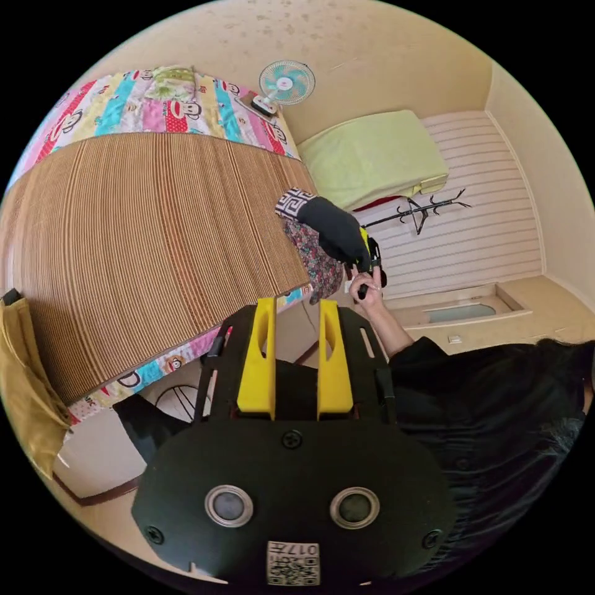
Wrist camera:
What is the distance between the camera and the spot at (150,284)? Roughly 37.2 cm
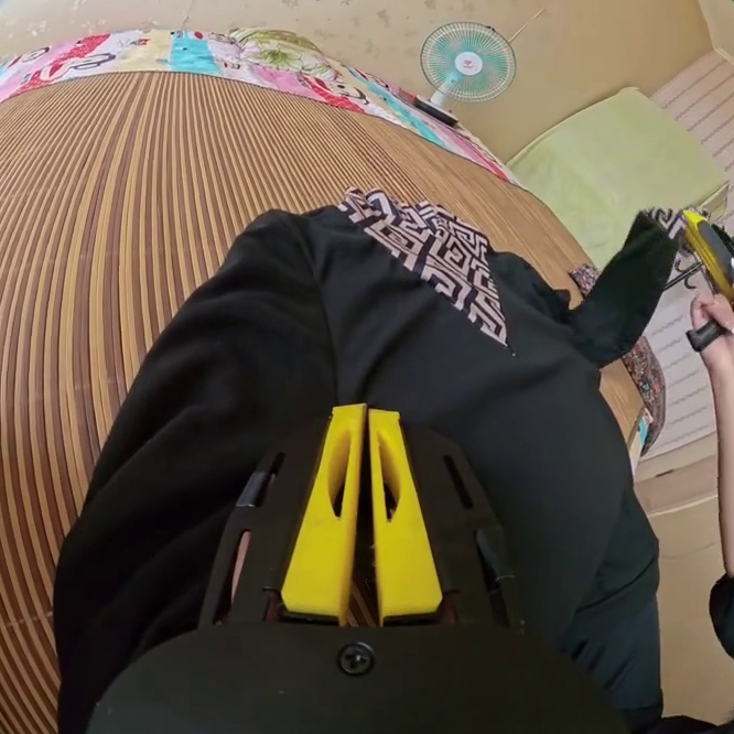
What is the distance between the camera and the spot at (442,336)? Roughly 25.7 cm
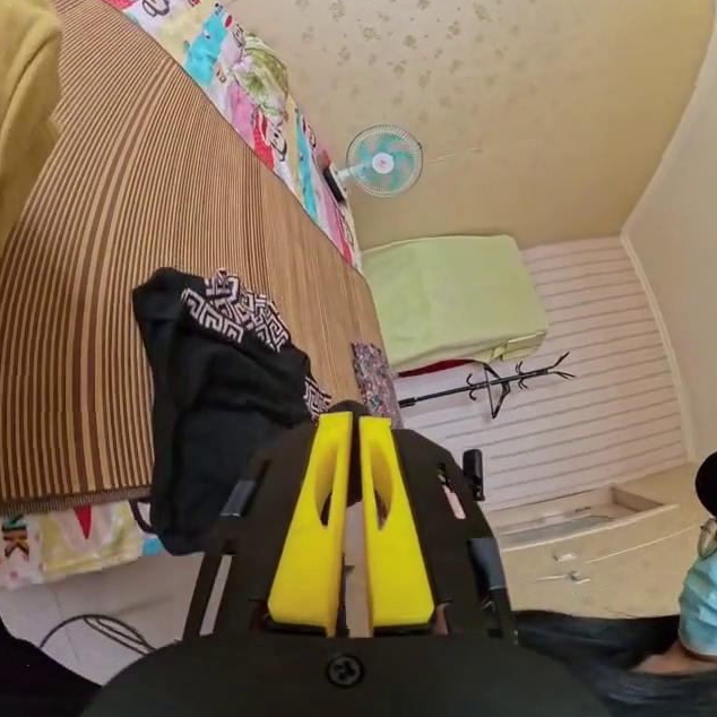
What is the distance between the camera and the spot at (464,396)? Roughly 268.5 cm
